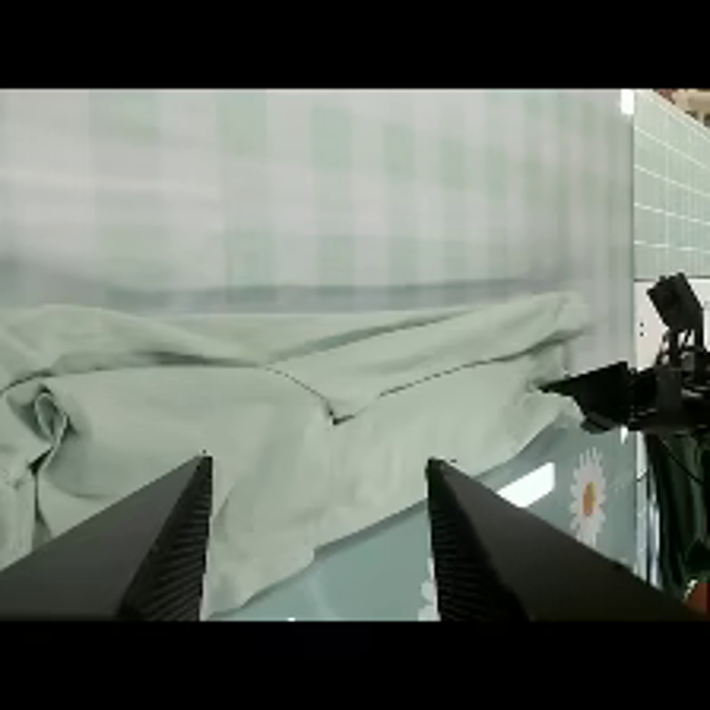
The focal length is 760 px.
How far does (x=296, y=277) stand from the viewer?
1.430ft

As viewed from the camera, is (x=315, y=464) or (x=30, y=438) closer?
(x=30, y=438)

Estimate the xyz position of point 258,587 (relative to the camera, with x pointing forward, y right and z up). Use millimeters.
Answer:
(414, -39, -120)

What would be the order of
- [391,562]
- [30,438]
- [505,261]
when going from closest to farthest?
[30,438]
[391,562]
[505,261]

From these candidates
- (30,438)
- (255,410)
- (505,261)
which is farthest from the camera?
(505,261)

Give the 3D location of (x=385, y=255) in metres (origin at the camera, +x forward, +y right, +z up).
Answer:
(0.507, 0.036, 0.075)

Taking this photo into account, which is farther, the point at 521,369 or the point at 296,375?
the point at 521,369

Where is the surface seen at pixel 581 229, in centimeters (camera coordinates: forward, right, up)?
(79.0, 26.0, 14.3)

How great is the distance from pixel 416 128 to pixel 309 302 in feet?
0.584

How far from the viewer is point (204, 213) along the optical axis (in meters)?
0.381

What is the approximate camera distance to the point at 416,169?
21.20 inches

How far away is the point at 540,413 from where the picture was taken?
67.1cm

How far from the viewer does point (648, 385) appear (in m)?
0.640

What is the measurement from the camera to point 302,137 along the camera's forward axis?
441 millimetres

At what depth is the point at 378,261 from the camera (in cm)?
50.1

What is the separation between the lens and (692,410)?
61.4cm

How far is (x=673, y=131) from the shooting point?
3.469ft

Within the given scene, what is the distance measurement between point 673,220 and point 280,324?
83.3 cm

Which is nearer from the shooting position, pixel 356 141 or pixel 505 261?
pixel 356 141

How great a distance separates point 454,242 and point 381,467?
0.621 ft

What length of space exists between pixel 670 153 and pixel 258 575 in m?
0.902

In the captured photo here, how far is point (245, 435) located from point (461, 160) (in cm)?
30.8

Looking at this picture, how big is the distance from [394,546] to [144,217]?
0.937 ft
